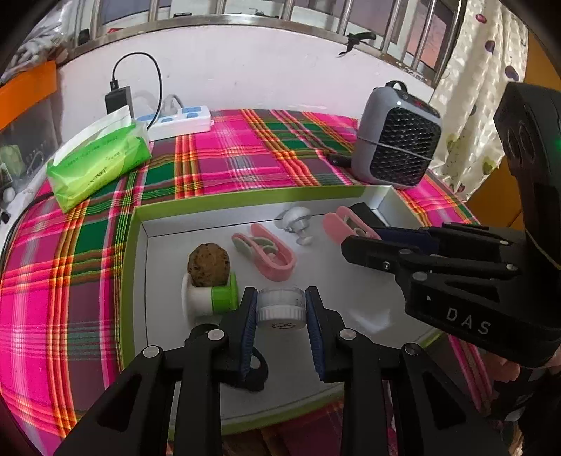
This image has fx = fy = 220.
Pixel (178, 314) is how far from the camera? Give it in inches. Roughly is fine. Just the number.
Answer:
5
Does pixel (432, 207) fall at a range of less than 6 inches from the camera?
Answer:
no
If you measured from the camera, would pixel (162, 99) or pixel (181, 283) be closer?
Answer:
pixel (181, 283)
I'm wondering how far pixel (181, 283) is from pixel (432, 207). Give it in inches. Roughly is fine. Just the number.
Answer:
13
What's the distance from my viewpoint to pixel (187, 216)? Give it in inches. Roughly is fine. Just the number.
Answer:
6
